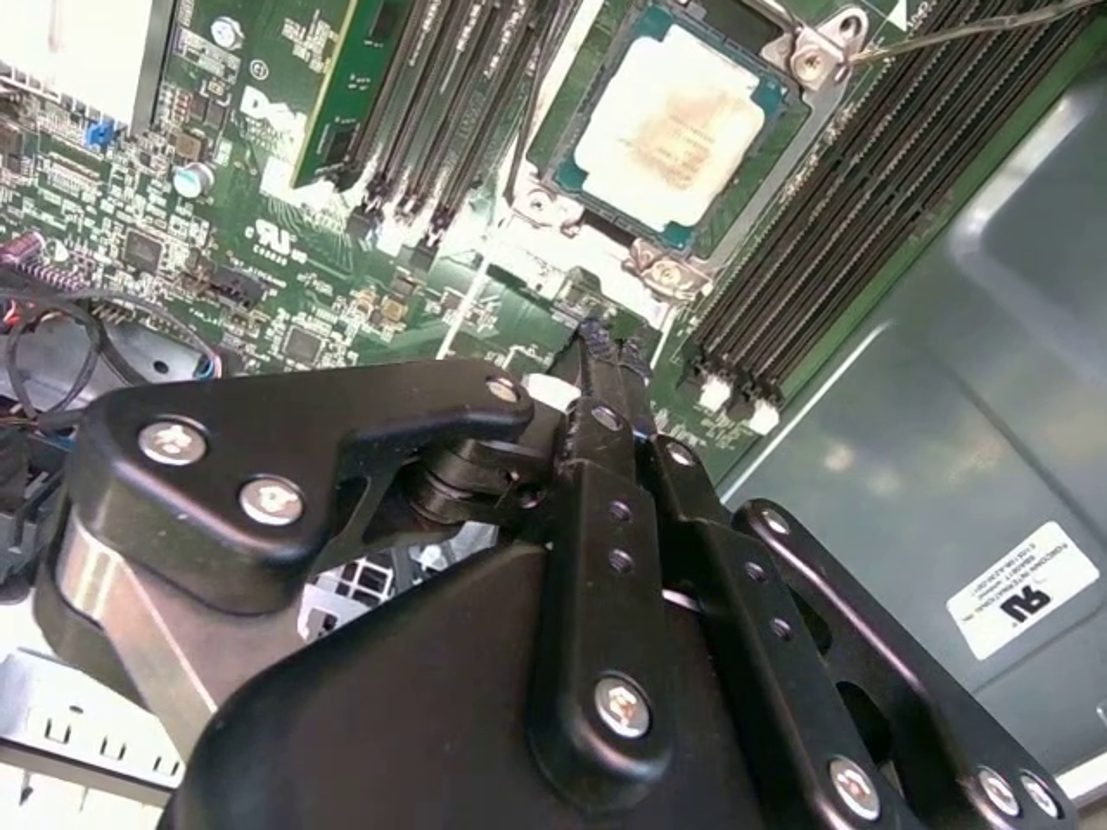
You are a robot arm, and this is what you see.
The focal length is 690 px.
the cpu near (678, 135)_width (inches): 1.7
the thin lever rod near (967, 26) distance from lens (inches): 6.7
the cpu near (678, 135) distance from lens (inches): 7.6
